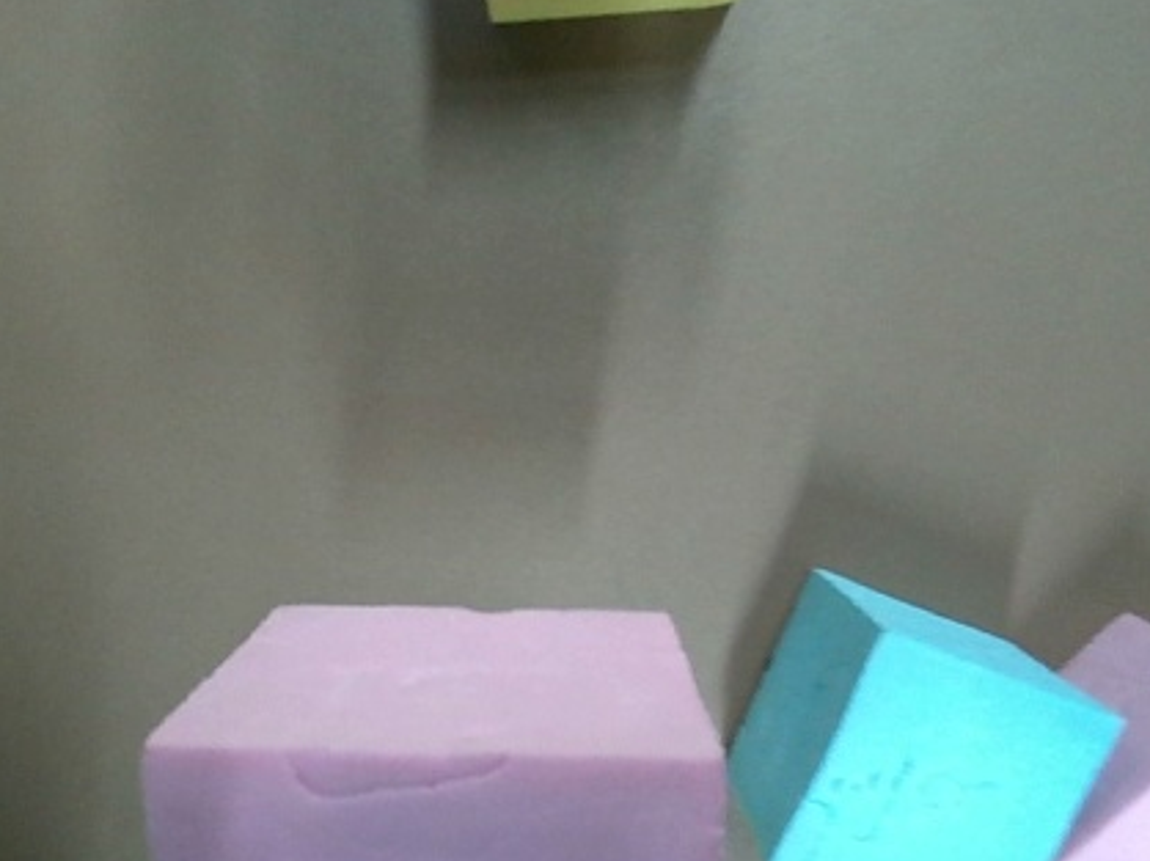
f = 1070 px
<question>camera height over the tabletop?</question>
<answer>Approximately 27.6 centimetres</answer>
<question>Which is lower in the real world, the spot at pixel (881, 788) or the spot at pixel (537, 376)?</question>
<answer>The spot at pixel (537, 376)</answer>
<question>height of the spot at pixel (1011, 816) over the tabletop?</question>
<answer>Approximately 5.8 centimetres</answer>
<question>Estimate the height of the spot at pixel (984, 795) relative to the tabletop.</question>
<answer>Approximately 5.8 centimetres</answer>
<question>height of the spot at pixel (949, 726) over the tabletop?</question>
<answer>Approximately 5.8 centimetres</answer>
